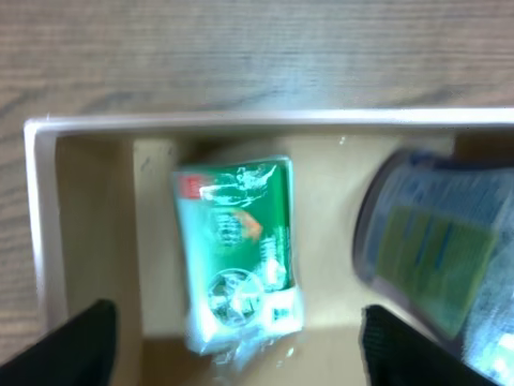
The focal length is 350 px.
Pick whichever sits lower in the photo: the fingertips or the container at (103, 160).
the fingertips
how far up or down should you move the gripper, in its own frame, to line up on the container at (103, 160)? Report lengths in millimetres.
up: 23 mm
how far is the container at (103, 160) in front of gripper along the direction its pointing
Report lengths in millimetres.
61 mm
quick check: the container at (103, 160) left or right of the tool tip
left
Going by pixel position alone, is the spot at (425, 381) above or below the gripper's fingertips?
below
